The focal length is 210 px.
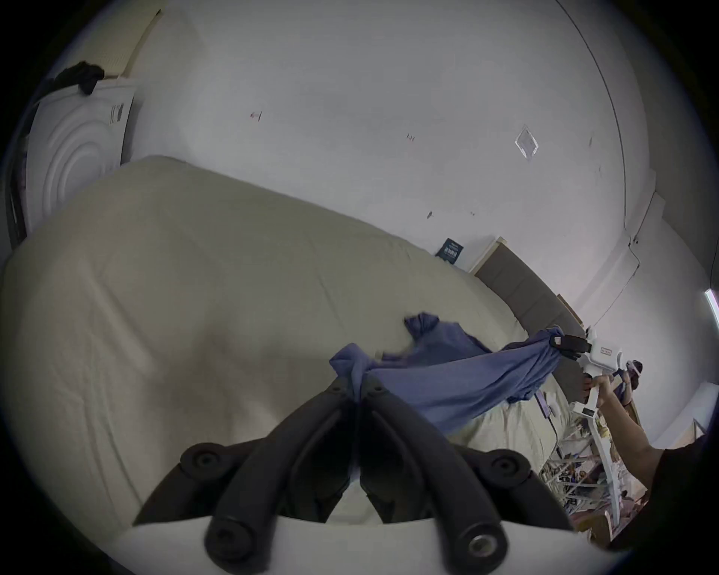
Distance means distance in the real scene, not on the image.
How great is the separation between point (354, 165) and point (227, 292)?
2.593ft

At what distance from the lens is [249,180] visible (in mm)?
764

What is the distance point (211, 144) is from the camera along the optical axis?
61.0 cm

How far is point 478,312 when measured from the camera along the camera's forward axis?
2.685 feet

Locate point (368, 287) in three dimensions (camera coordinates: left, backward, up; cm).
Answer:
(-2.2, -53.0, 0.3)

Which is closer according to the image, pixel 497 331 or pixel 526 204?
pixel 497 331

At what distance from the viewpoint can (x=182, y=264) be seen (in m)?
0.280

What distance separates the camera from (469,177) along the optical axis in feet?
3.178

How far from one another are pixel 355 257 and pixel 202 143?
835 millimetres

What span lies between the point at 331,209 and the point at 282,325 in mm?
775

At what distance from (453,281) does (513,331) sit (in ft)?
1.335

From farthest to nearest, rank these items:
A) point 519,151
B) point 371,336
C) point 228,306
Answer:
point 519,151 → point 371,336 → point 228,306

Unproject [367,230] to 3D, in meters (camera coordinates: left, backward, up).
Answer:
(-0.033, -0.889, 0.249)

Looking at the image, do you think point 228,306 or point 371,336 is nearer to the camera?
point 228,306

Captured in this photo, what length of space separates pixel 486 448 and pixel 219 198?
3.000 feet

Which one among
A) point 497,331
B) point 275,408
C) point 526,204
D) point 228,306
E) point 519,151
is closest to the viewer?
point 275,408

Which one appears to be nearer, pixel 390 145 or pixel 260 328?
pixel 260 328

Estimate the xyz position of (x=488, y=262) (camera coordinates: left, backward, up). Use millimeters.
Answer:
(-884, -1290, 176)

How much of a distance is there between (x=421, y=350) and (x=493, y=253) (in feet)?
4.012

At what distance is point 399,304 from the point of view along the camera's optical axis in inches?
21.43

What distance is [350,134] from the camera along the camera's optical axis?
0.742 meters

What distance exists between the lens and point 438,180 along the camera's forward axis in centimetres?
95.7

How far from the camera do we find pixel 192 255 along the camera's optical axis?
1.000 ft
